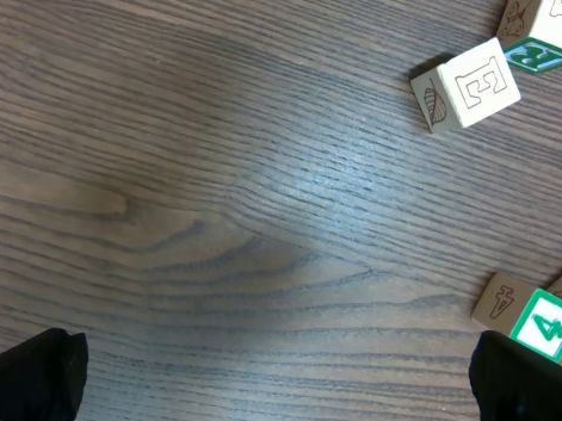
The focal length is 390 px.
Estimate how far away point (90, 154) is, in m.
0.192
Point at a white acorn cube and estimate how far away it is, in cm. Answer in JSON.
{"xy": [465, 90], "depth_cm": 17.2}
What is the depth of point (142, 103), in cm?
19.2
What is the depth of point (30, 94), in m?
0.188
